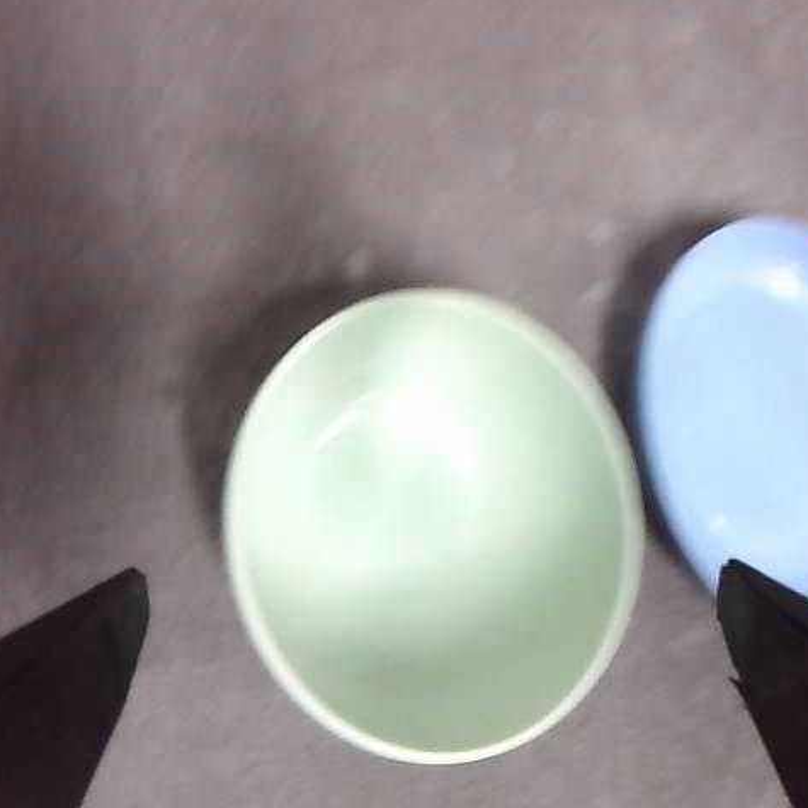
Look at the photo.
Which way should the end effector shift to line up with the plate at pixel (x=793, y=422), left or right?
Going by the photo, right.
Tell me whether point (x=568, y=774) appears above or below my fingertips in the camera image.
Point (x=568, y=774) appears below the fingertips in the camera image.
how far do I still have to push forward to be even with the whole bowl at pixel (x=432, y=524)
Roughly 143 mm.
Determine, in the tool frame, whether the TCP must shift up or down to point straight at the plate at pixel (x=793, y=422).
In the gripper's frame, the vertical direction toward the plate at pixel (x=793, y=422) is down.
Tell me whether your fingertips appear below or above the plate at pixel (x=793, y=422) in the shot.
In the shot, the fingertips are below the plate at pixel (x=793, y=422).
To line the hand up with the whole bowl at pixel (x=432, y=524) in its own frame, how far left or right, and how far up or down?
It's 2 mm to the left and 70 mm down.
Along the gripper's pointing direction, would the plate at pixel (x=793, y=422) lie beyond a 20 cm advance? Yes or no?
yes
